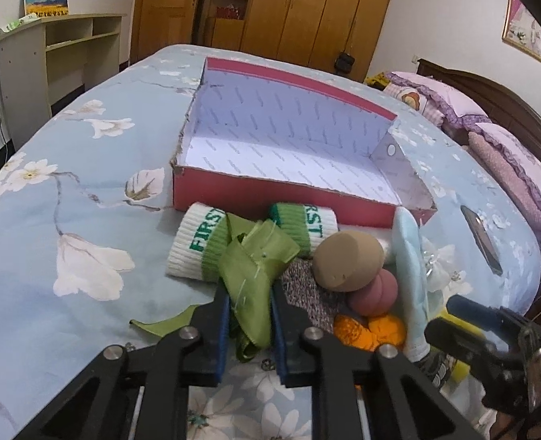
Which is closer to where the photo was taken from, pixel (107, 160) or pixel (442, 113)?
pixel (107, 160)
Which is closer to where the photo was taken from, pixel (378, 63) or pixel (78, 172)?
pixel (78, 172)
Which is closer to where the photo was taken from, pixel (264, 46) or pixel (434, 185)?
pixel (434, 185)
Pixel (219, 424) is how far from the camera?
9.5 centimeters
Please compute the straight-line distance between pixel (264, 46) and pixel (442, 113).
209.6 centimeters
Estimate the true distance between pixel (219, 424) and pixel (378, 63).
336.1 centimeters
